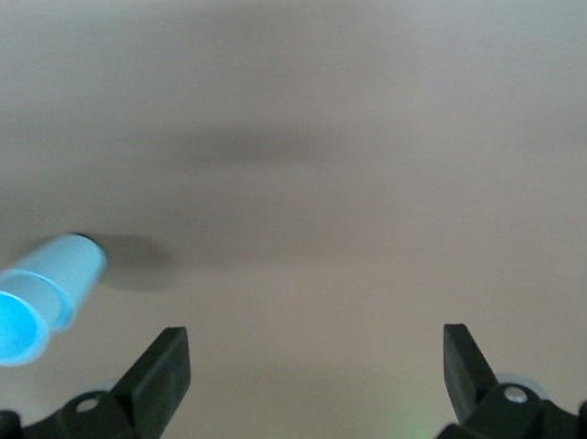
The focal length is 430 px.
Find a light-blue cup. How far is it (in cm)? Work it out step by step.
Position in the image: (35, 298)
Opposite edges: (7, 268), (67, 327)
Size in the image = sqrt((67 - 7)**2 + (327 - 268)**2) = 84 px
True size ~ 7.8 cm
Distance = focal length * true size / size in the image = 430 * 7.8 / 84 = 39.9 cm
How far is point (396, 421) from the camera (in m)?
0.596
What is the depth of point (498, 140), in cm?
42.4
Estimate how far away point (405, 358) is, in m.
0.547
